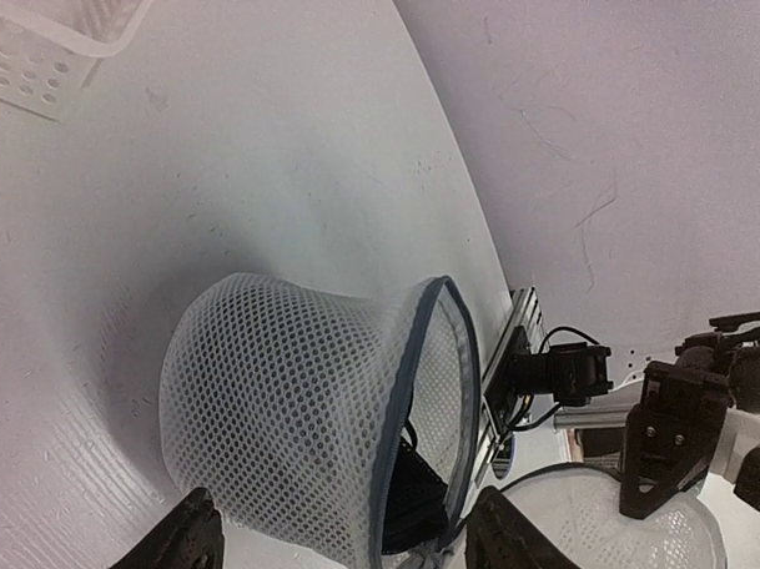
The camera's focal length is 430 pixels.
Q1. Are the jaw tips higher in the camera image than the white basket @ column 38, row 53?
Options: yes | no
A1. no

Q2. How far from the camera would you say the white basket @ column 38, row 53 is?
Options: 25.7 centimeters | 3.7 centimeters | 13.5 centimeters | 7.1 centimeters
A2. 13.5 centimeters

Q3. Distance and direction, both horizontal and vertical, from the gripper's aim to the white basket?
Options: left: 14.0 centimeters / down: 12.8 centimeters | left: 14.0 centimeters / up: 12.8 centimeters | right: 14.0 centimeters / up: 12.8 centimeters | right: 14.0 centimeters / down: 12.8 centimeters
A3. left: 14.0 centimeters / up: 12.8 centimeters

